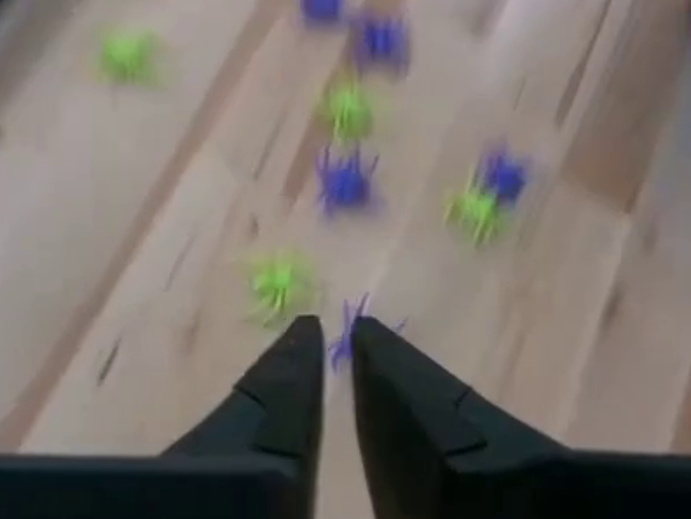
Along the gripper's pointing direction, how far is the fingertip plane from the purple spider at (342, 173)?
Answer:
Approx. 13.0 centimeters
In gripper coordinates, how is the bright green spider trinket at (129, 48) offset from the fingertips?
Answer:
7.5 centimeters left, 5.3 centimeters up, 14.4 centimeters forward
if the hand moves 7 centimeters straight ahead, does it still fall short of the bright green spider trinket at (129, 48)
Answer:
Yes
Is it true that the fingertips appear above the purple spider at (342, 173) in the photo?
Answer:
No
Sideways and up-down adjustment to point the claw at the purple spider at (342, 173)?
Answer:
1.1 centimeters right, 0.5 centimeters up
